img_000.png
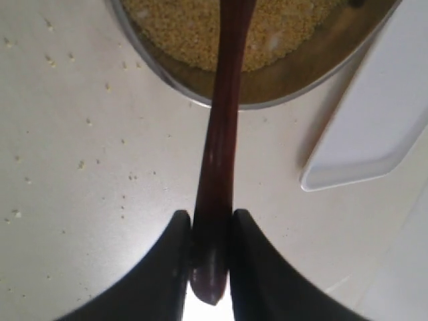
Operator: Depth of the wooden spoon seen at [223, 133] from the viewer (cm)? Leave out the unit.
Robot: 10.7
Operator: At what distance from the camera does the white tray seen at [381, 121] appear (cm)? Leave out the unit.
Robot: 35.7
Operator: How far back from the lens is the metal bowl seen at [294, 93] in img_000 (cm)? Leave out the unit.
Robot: 15.2
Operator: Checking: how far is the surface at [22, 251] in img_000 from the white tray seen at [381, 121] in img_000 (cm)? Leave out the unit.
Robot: 34.7
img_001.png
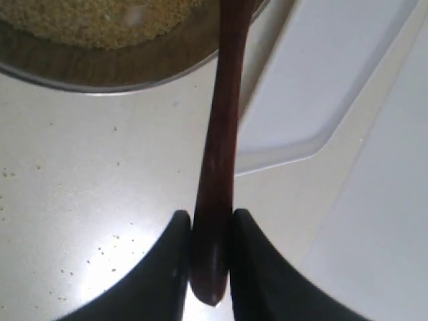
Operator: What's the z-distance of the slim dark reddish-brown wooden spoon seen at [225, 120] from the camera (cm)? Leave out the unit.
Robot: 11.3
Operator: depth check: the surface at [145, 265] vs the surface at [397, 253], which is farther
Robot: surface at [397, 253]
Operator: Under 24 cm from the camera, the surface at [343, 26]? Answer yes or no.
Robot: no
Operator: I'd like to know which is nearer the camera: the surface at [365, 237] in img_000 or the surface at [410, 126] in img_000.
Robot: surface at [410, 126] in img_000
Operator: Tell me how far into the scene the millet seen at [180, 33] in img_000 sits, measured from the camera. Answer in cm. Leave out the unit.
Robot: 12.6
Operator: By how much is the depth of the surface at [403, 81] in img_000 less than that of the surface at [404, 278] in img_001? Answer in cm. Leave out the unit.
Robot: 29.2
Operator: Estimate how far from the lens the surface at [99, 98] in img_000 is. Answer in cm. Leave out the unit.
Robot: 17.4
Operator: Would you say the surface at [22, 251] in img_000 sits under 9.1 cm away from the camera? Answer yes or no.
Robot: no
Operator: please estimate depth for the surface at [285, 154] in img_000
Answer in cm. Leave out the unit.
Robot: 30.3
